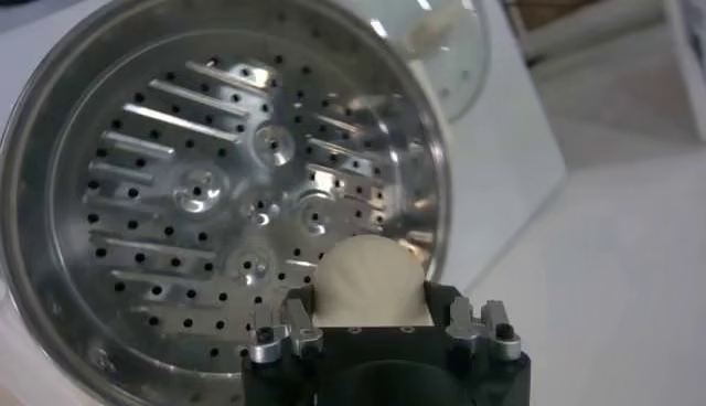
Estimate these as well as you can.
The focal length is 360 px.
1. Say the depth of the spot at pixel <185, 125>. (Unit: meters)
approx. 0.278 m
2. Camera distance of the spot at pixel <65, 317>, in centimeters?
approx. 22.3 cm
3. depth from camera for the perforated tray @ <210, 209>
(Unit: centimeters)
approx. 28.9 cm
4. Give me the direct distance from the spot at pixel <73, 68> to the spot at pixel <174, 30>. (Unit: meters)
approx. 0.085 m
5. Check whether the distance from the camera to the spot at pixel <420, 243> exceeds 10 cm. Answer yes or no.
yes
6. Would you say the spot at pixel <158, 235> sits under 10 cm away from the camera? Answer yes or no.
no
